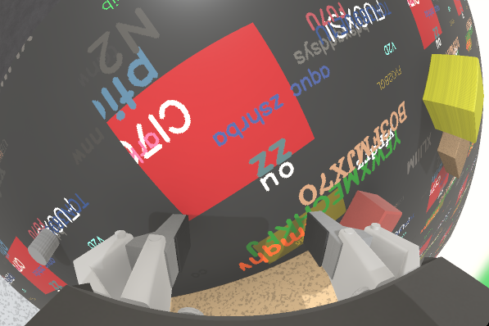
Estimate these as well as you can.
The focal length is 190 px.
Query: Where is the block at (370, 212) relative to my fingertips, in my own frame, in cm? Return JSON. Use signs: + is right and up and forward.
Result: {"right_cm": 8, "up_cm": 0, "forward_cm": 0}
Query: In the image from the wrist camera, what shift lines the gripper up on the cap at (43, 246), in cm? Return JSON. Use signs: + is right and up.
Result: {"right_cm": -13, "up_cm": -2}
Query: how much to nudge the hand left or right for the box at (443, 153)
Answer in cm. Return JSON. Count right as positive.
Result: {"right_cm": 24}
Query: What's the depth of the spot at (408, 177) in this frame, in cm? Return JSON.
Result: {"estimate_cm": 13}
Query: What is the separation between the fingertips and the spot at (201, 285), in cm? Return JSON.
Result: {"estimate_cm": 7}
